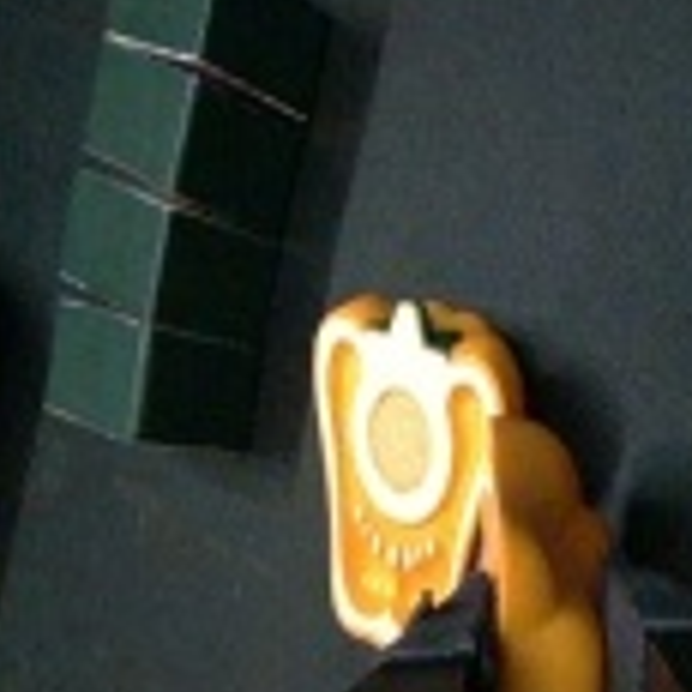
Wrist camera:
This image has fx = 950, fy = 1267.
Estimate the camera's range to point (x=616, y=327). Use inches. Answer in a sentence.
It's about 7.3 inches away.
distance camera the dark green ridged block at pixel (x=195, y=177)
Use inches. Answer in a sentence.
It's 9.0 inches away.
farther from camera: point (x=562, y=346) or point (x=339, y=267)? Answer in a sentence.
That would be point (x=339, y=267).
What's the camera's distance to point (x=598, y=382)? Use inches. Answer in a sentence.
It's 7.4 inches away.
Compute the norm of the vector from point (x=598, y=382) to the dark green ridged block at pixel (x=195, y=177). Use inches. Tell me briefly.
Approximately 3.9 inches.
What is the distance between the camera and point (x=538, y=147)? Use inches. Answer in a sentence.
The depth is 8.0 inches.
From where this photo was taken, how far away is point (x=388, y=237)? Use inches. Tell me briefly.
About 9.0 inches from the camera.
